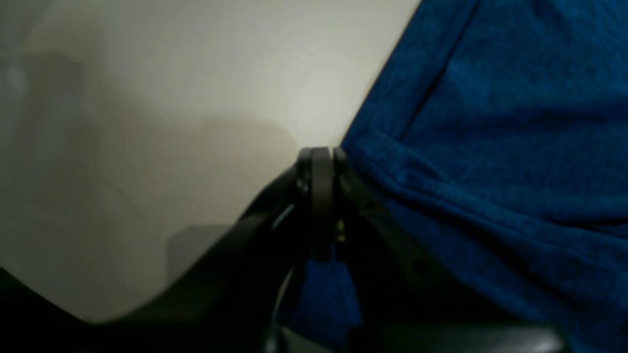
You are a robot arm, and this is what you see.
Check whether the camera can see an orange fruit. no
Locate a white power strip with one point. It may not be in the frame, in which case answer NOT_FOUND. NOT_FOUND
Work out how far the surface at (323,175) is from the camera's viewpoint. 3.9 in
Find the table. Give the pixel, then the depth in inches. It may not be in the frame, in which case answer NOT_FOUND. (172,98), 5.8 in
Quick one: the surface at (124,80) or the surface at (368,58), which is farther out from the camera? the surface at (124,80)
